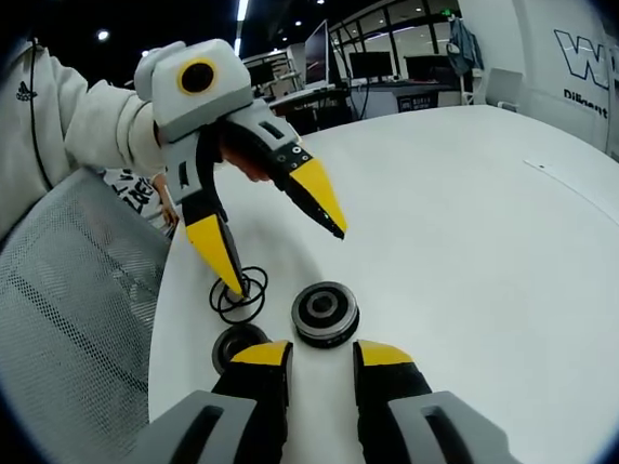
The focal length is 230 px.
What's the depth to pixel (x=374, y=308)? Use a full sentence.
Looking through the camera, pixel (x=374, y=308) is about 14.6 cm away.
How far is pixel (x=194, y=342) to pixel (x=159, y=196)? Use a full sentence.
Pixel (x=194, y=342) and pixel (x=159, y=196) sit about 88.3 cm from each other.
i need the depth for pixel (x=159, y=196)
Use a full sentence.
The distance between the lens and pixel (x=159, y=196) is 81.1 cm.
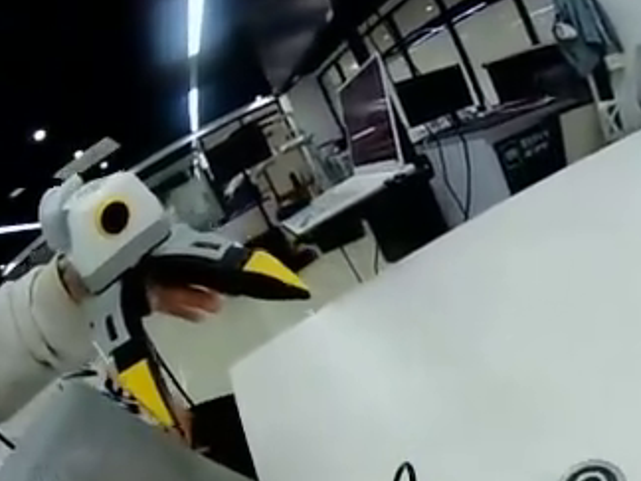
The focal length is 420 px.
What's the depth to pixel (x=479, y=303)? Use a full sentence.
Looking through the camera, pixel (x=479, y=303) is about 43.5 cm away.
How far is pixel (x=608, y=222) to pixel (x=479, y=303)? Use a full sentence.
Pixel (x=608, y=222) and pixel (x=479, y=303) sit about 22.9 cm from each other.
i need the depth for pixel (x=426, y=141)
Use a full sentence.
The distance between the lens and pixel (x=426, y=141) is 237.9 cm.
